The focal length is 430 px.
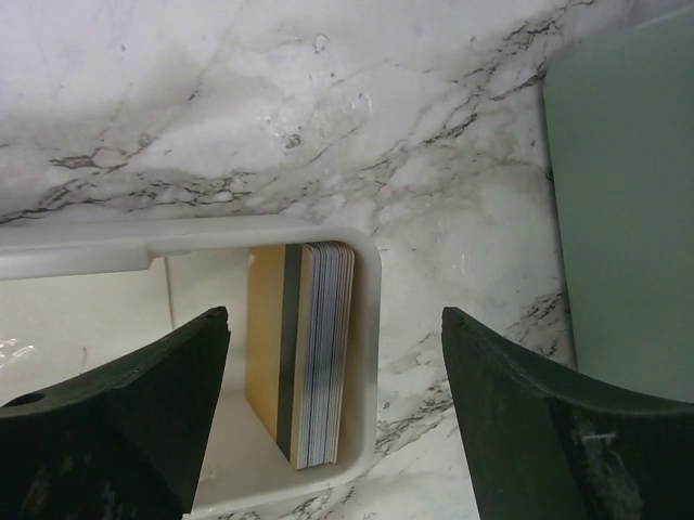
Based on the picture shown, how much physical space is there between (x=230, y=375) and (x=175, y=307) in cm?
4.1

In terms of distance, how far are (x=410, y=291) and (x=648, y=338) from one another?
11.0cm

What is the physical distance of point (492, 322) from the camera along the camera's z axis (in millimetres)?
241

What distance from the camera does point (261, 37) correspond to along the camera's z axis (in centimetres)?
16.4

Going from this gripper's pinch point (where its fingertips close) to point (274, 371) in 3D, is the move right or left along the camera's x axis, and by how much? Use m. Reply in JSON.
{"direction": "left", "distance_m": 0.024}

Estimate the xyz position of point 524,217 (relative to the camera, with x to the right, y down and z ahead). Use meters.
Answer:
(0.093, -0.025, 0.228)

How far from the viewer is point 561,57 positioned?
0.628 feet

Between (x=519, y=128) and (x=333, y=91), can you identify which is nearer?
(x=333, y=91)

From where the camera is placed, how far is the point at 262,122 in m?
0.17

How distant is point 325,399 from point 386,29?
0.15 meters

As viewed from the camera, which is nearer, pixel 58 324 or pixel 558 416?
pixel 558 416

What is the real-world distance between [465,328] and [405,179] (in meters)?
0.10

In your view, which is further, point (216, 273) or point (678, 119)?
point (216, 273)

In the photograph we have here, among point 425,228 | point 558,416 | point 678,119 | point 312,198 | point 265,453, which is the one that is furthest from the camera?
point 425,228

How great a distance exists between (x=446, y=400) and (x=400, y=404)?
0.03 metres

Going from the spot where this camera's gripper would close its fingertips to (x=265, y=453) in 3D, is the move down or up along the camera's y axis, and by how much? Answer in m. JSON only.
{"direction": "down", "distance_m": 0.055}

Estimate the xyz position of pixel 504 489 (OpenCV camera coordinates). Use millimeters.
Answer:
(33, 48, 89)

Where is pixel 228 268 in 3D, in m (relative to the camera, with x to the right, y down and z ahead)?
(-0.053, 0.002, 0.184)

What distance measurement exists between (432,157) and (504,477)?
0.482 feet

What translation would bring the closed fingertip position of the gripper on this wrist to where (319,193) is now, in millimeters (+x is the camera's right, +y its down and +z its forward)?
(-8, -50, 39)

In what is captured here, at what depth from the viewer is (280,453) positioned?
0.17 meters

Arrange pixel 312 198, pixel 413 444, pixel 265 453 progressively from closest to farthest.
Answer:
pixel 265 453 → pixel 312 198 → pixel 413 444

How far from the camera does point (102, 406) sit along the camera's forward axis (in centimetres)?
7.5

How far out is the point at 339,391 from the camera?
15.2 cm

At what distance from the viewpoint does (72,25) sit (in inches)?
5.68

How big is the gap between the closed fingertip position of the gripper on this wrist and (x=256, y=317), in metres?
0.05

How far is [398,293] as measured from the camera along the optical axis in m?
0.21
